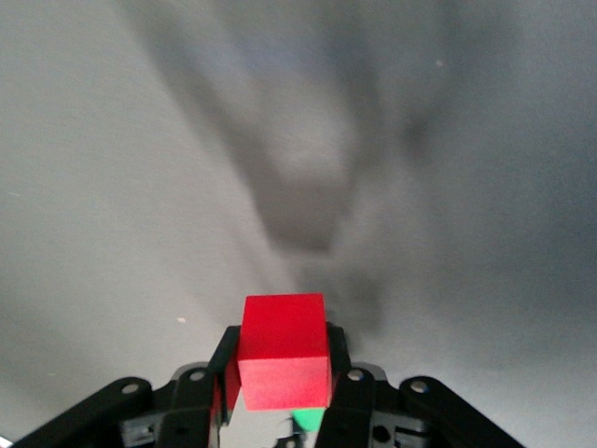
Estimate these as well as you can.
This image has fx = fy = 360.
measured depth of the spot at (65,74): 5.7 in
range delta the spot at (49,337) minus the spot at (89,63): 4.2 in
closest between the spot at (68,78) and the spot at (349,385): The spot at (349,385)
the spot at (15,288) z distance from camera: 8.8 in
the spot at (453,30) depth value: 5.1 in
distance from the spot at (65,74) to the spot at (89,63): 0.5 in
